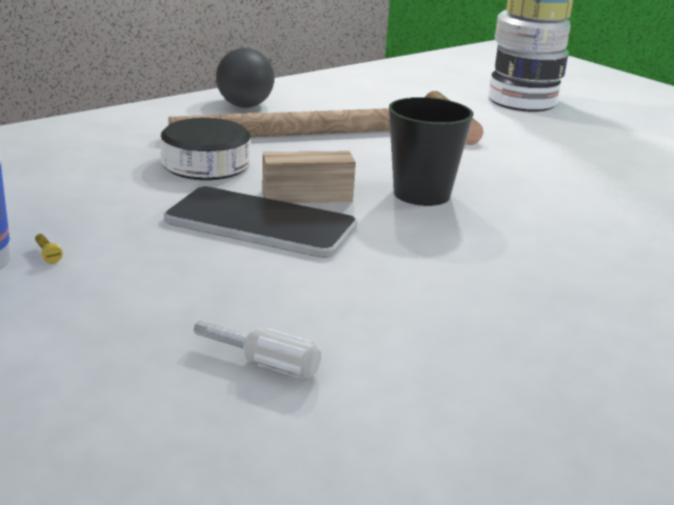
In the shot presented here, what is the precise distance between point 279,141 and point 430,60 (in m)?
0.406

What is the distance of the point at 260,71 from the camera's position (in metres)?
1.003

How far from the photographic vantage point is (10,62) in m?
1.214

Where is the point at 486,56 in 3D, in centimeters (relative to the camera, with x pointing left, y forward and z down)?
(-21.5, 131.2, -28.3)

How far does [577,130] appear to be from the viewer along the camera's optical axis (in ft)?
3.395

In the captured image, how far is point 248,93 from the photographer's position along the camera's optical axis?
1.005m

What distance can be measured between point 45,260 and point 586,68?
86.9 centimetres

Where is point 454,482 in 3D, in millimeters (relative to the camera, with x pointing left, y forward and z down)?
(-63, 492, 124)

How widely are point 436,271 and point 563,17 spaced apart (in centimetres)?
47.8

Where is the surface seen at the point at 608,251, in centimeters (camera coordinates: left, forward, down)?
(-22.6, 75.8, 0.0)

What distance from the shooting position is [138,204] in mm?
788

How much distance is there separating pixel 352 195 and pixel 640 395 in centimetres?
33.2

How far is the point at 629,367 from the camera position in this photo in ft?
1.978

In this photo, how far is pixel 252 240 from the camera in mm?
733

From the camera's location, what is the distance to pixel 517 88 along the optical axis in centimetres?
107.5

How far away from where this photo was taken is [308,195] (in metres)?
0.809

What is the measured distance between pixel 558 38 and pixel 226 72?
384 millimetres
